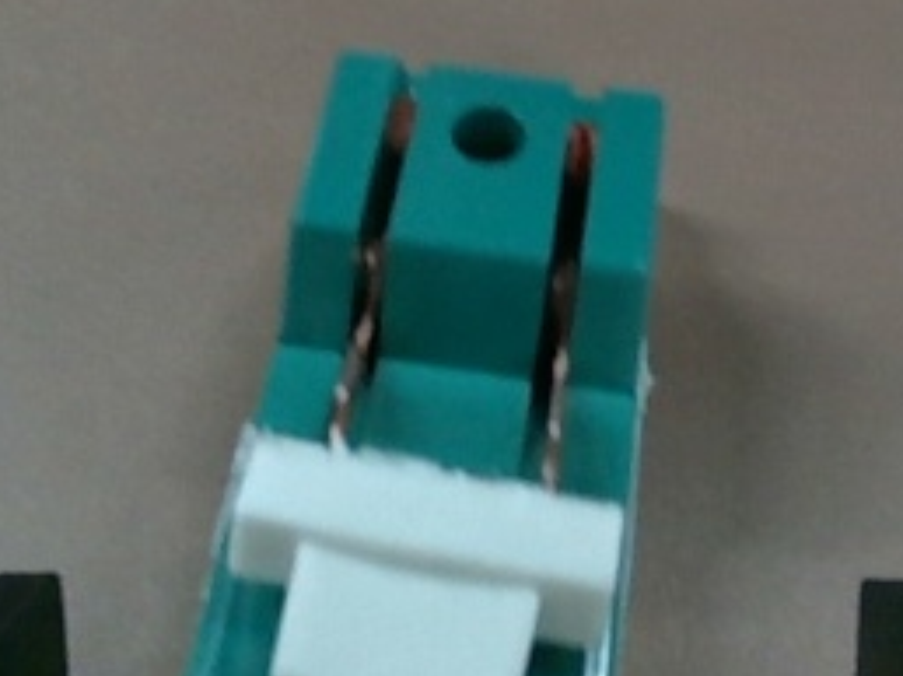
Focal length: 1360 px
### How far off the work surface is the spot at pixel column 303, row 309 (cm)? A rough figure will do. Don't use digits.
Four centimetres.

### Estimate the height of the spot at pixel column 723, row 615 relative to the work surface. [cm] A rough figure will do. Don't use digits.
Zero centimetres.

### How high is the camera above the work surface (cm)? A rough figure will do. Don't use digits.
Seventeen centimetres.

